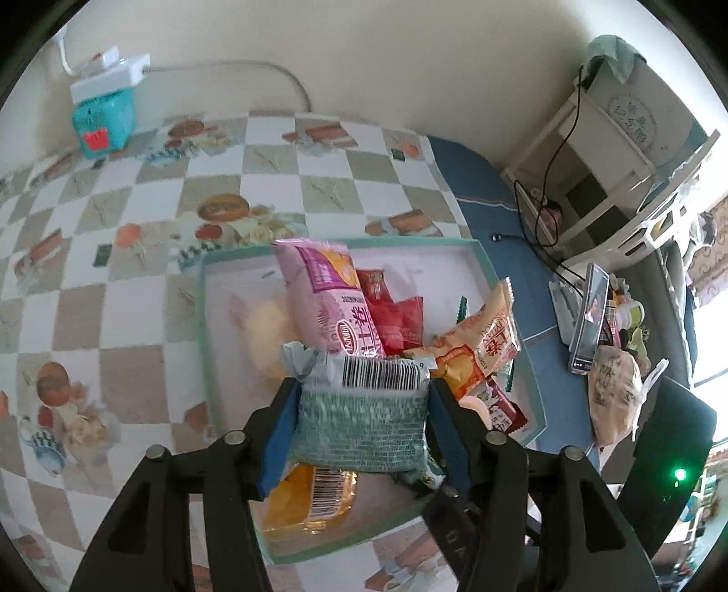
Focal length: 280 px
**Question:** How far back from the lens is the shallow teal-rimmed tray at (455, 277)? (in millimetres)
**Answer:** roughly 304 millimetres

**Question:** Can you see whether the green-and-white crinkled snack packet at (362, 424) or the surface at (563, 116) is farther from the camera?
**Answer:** the surface at (563, 116)

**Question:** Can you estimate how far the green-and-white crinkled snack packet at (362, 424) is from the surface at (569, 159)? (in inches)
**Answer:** roughly 32.1 inches

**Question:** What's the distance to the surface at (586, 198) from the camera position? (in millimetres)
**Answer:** roughly 563 millimetres

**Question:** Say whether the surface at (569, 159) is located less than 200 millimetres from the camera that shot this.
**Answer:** nope

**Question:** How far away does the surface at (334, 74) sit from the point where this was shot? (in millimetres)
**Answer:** roughly 292 millimetres

